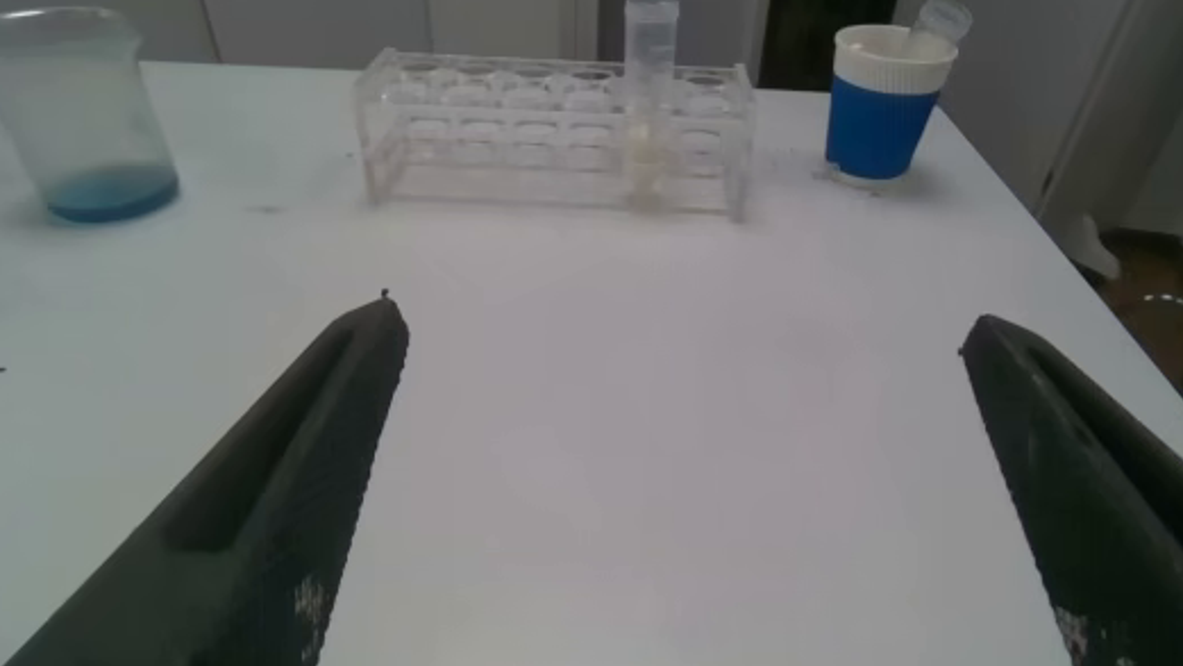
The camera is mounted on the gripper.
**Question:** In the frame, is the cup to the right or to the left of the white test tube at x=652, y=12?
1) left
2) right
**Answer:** 2

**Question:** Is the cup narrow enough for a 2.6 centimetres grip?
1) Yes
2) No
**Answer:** 2

